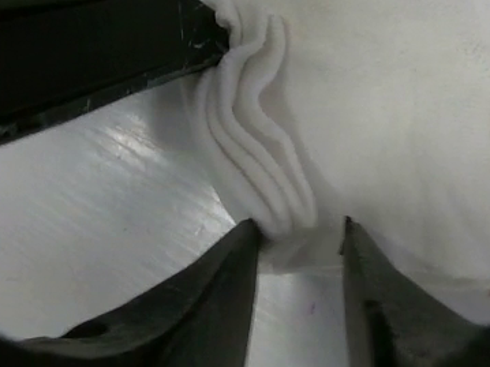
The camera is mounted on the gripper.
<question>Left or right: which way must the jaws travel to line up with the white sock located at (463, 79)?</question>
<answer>right</answer>
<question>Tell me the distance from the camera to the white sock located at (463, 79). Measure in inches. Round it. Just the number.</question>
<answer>6</answer>
